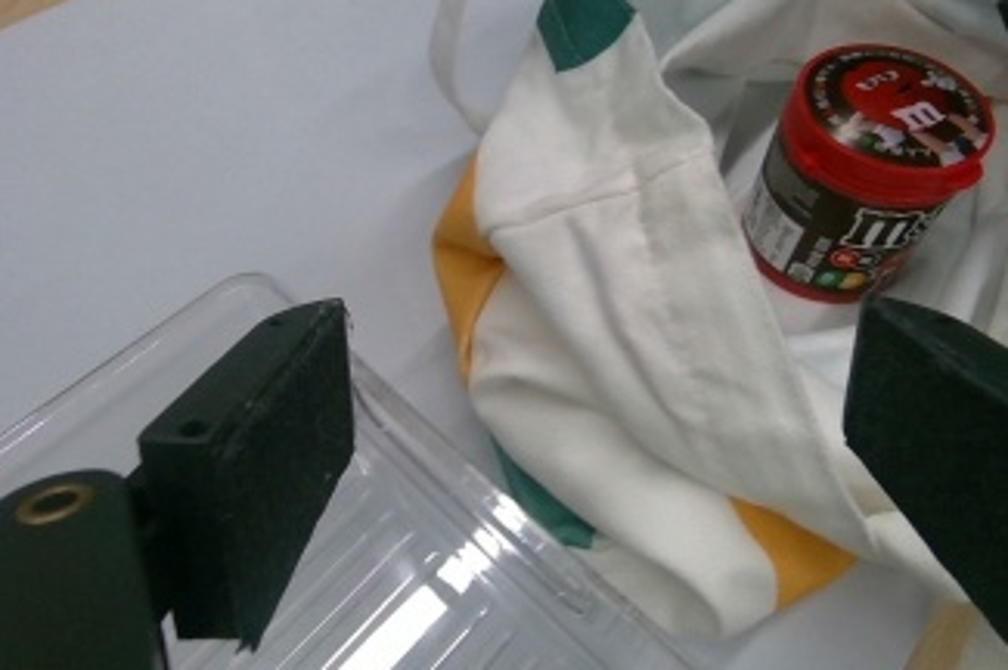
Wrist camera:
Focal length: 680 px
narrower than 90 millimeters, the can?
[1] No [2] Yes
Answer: [2]
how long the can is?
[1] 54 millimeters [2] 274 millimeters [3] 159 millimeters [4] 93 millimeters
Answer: [4]
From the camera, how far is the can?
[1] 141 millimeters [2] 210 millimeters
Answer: [2]
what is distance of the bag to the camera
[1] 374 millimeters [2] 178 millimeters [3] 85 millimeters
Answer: [2]
